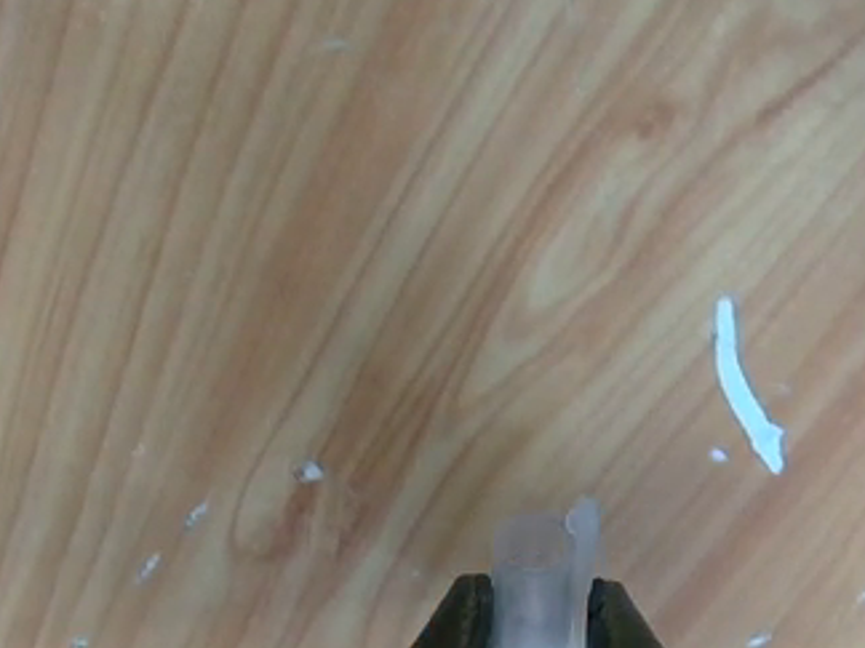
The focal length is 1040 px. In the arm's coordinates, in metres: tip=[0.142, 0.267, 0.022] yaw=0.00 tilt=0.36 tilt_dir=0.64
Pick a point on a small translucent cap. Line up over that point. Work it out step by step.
Small translucent cap: at (543, 553)
Going straight down, the gripper lands at: (505, 601)
Offset right in the image ≈ 0.006 m
Offset up in the image ≈ 0.006 m
Image right, in the arm's axes = (cos(yaw), sin(yaw)) = (cos(0.00), sin(0.00)) = (1.000, 0.000)
Image up, in the arm's axes = (-sin(yaw), cos(yaw)) = (0.000, 1.000)
Move = offset right · image right + offset up · image up = 0.006 · (1.000, 0.000) + 0.006 · (0.000, 1.000) = (0.006, 0.006) m
New position = tip + move = (0.142, 0.267) + (0.006, 0.006) = (0.148, 0.273) m
Distance to move = √(0.006² + 0.006²) = 0.008 m
Lined up already (within 0.02 m)? 0.008 < 0.02, so yes
